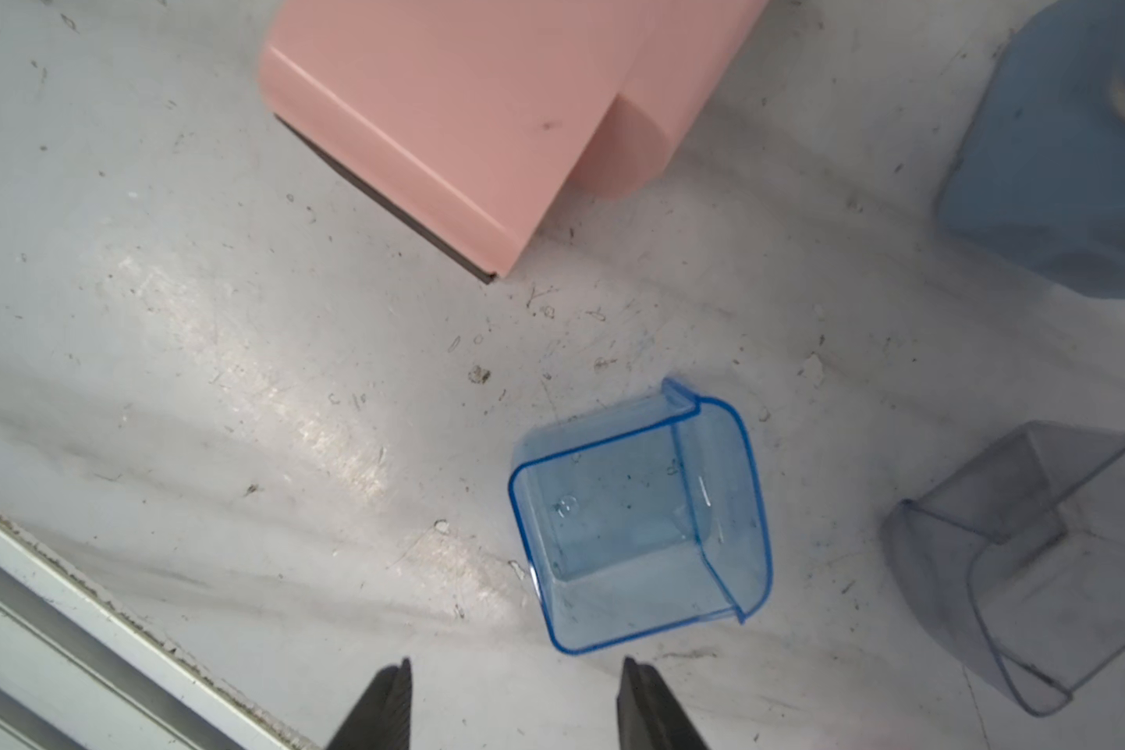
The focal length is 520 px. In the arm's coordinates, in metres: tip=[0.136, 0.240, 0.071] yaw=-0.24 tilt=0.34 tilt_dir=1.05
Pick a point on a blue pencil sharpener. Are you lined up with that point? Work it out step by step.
Blue pencil sharpener: at (1117, 171)
Spot straight below the gripper: (500, 552)
Error right in the image ≈ 0.118 m
Error up in the image ≈ 0.090 m
Image right, in the arm's axes = (cos(yaw), sin(yaw)) = (cos(-0.24), sin(-0.24)) = (0.971, -0.238)
Image up, in the arm's axes = (-sin(yaw), cos(yaw)) = (0.238, 0.971)
Move = error right × image right + error up × image up = 0.118 × (0.971, -0.238) + 0.090 × (0.238, 0.971) = (0.136, 0.059) m
New position = tip + move = (0.136, 0.240) + (0.136, 0.059) = (0.272, 0.299) m
Distance to move = √(0.136² + 0.059²) = 0.148 m
Lined up (within 0.02 m)? 0.148 ≥ 0.02, so no
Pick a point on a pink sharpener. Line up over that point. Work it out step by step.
Pink sharpener: at (477, 83)
Spot straight below the gripper: (500, 552)
Error right in the image ≈ -0.007 m
Error up in the image ≈ 0.096 m
Image right, in the arm's axes = (cos(yaw), sin(yaw)) = (cos(-0.24), sin(-0.24)) = (0.971, -0.238)
Image up, in the arm's axes = (-sin(yaw), cos(yaw)) = (0.238, 0.971)
Move = error right × image right + error up × image up = -0.007 × (0.971, -0.238) + 0.096 × (0.238, 0.971) = (0.016, 0.095) m
New position = tip + move = (0.136, 0.240) + (0.016, 0.095) = (0.152, 0.335) m
Distance to move = √(0.016² + 0.095²) = 0.096 m
Already lined up (within 0.02 m)? 0.096 ≥ 0.02, so no
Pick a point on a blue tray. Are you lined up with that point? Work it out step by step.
Blue tray: at (640, 520)
Spot straight below the gripper: (500, 552)
Error right in the image ≈ 0.041 m
Error up in the image ≈ 0.008 m
Image right, in the arm's axes = (cos(yaw), sin(yaw)) = (cos(-0.24), sin(-0.24)) = (0.971, -0.238)
Image up, in the arm's axes = (-sin(yaw), cos(yaw)) = (0.238, 0.971)
Move = error right × image right + error up × image up = 0.041 × (0.971, -0.238) + 0.008 × (0.238, 0.971) = (0.042, -0.002) m
New position = tip + move = (0.136, 0.240) + (0.042, -0.002) = (0.178, 0.238) m
Distance to move = √(0.042² + (-0.002)²) = 0.042 m
Lined up (within 0.02 m)? 0.042 ≥ 0.02, so no
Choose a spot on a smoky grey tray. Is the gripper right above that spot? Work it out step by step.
Smoky grey tray: at (1053, 569)
Spot straight below the gripper: (500, 552)
Error right in the image ≈ 0.176 m
Error up in the image ≈ -0.011 m
Image right, in the arm's axes = (cos(yaw), sin(yaw)) = (cos(-0.24), sin(-0.24)) = (0.971, -0.238)
Image up, in the arm's axes = (-sin(yaw), cos(yaw)) = (0.238, 0.971)
Move = error right × image right + error up × image up = 0.176 × (0.971, -0.238) + (-0.011) × (0.238, 0.971) = (0.168, -0.053) m
New position = tip + move = (0.136, 0.240) + (0.168, -0.053) = (0.304, 0.187) m
Distance to move = √(0.168² + (-0.053)²) = 0.176 m
Lined up (within 0.02 m)? 0.176 ≥ 0.02, so no
